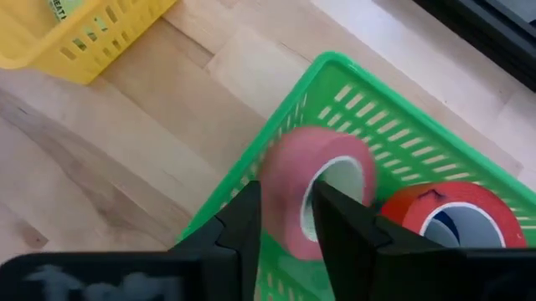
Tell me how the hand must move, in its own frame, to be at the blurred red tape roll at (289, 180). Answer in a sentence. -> In the tool frame, the blurred red tape roll at (289, 180) is offset from the fingertips by 0.1 centimetres to the left, 0.4 centimetres up and 0.6 centimetres forward.
